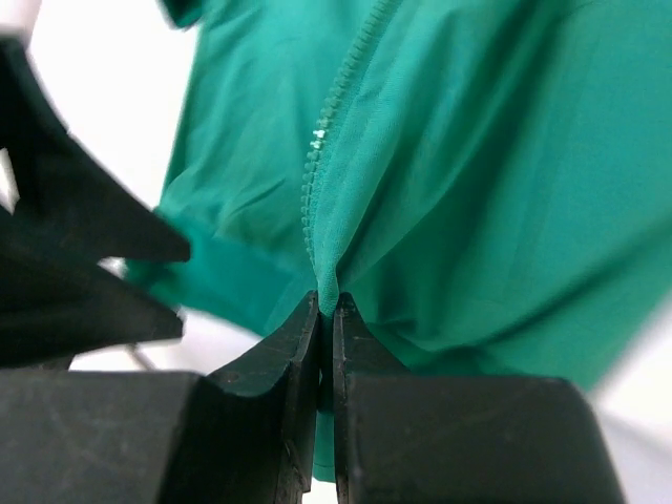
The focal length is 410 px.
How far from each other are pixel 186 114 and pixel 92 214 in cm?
17.5

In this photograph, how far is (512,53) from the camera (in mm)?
196

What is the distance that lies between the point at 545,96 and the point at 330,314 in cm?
15.9

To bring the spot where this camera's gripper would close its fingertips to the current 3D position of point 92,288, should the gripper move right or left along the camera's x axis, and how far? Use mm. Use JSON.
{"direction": "left", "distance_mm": 87}

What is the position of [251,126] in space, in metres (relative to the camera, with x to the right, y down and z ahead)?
(-0.072, -0.094, 0.314)

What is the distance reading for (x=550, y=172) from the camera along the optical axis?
7.72 inches

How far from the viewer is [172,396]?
0.033m

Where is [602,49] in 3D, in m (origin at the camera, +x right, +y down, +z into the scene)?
(0.119, -0.092, 0.189)

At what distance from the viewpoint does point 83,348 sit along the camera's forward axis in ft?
0.530

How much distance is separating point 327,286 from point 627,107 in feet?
0.534

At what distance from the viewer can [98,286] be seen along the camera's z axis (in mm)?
151

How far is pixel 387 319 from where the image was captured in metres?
0.211

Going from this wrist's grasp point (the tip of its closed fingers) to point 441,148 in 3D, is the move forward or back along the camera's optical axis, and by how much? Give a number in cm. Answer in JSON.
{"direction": "forward", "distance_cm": 4.3}

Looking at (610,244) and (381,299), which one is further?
(381,299)

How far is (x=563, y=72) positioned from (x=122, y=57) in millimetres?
416

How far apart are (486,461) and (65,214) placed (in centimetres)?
22.0

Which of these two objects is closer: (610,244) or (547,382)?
(547,382)

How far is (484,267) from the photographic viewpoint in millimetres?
203

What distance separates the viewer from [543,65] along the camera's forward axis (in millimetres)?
199

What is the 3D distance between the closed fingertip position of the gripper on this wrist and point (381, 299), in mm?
66

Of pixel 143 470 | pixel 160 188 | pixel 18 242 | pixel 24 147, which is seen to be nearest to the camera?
pixel 143 470

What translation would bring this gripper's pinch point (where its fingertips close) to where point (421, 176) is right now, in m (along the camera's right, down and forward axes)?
(0.041, -0.052, 0.040)

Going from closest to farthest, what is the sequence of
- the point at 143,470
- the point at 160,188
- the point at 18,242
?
1. the point at 143,470
2. the point at 18,242
3. the point at 160,188

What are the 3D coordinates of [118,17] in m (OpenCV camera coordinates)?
(-0.242, -0.247, 0.435)

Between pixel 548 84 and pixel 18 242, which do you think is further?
pixel 548 84

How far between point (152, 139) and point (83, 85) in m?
0.166

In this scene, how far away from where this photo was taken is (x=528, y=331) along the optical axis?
193mm
